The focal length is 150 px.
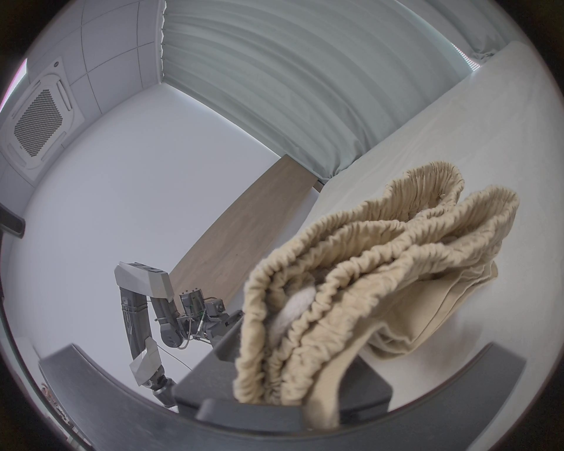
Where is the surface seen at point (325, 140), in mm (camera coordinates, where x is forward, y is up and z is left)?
(1056, 659, -346)

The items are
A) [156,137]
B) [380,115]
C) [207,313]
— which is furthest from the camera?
[156,137]

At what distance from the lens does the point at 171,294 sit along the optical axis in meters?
0.302

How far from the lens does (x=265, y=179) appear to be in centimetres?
118.8

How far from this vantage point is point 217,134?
1.238 meters

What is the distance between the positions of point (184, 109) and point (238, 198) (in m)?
1.273

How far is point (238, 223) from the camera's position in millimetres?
1009

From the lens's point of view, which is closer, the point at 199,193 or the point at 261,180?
the point at 199,193

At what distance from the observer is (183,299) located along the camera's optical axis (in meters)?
0.295

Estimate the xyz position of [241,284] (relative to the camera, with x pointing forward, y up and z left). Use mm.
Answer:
(883, -360, 242)

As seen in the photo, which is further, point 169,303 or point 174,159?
point 174,159

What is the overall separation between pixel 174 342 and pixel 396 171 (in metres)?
0.847

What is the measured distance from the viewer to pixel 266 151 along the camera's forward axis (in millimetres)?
1364

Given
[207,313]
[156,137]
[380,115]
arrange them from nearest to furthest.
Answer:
[207,313]
[380,115]
[156,137]

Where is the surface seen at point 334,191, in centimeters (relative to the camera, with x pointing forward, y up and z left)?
(94.5, 22.3, -34.8)

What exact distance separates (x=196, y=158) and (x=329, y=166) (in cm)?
112.0

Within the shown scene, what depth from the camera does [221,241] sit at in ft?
3.074

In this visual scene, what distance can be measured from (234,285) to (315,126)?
1.251 m

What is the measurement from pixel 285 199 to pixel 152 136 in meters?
1.378

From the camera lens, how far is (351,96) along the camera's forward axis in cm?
71.9

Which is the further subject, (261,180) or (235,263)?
(261,180)

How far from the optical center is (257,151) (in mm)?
1330

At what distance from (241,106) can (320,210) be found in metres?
1.175
